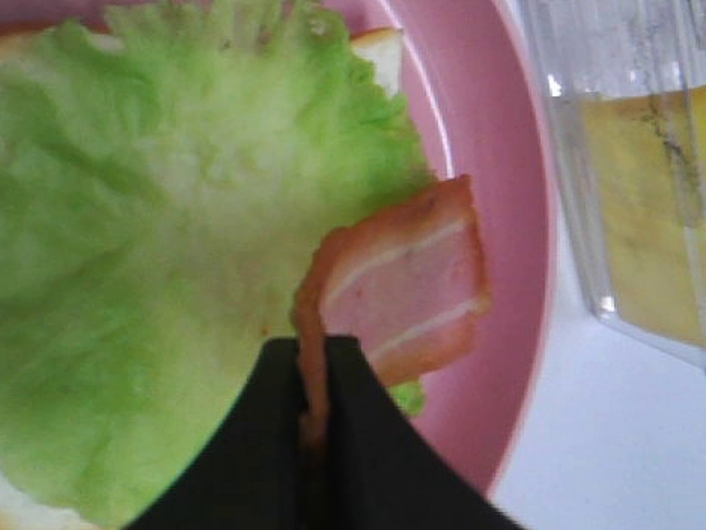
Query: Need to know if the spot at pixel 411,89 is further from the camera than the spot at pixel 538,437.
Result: No
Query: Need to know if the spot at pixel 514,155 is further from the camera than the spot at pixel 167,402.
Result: Yes
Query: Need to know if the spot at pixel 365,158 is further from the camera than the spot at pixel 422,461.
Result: Yes
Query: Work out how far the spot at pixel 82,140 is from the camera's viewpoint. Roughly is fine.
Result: 13 centimetres
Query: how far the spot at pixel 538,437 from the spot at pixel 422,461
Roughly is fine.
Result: 20 centimetres
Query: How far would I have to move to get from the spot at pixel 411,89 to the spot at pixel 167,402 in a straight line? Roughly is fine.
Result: 10 centimetres
